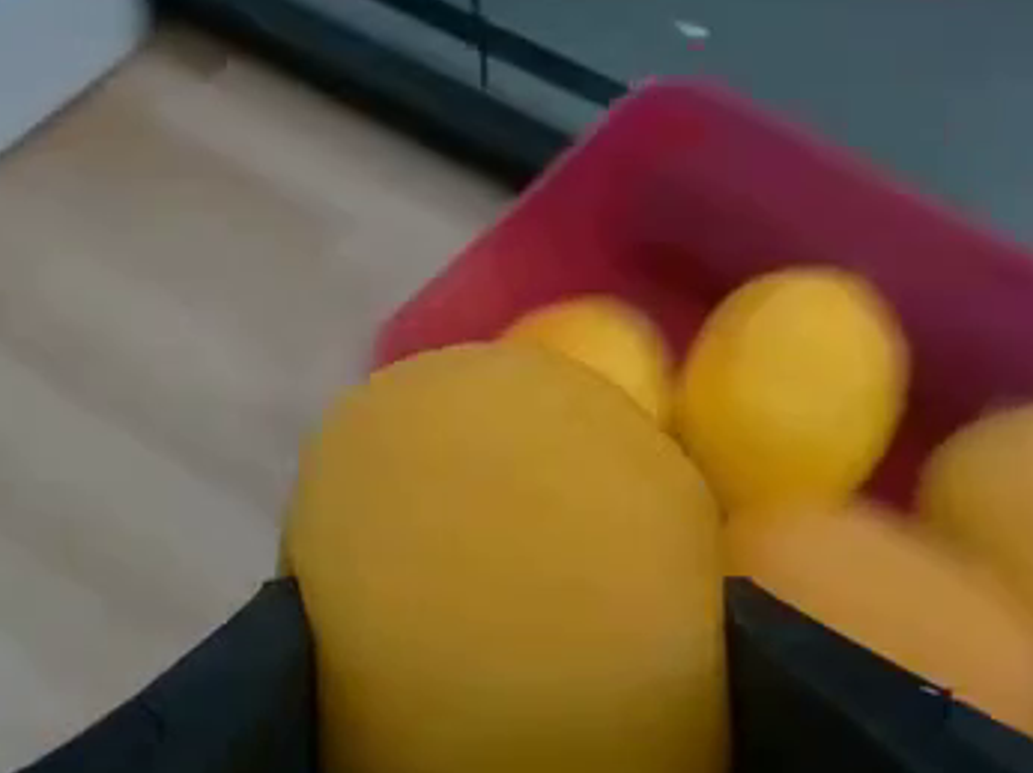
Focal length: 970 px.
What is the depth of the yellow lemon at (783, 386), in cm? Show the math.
Actual span ~ 5.2 cm
Edges: (679, 395), (905, 376)
Span in pixels = sqrt((905 - 679)**2 + (395 - 376)**2) = 227 px
Depth = focal length * actual span / span in pixels = 970 * 5.2 / 227 = 22.2 cm
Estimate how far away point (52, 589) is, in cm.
23.2
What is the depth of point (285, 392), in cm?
26.4
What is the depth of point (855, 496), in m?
0.228
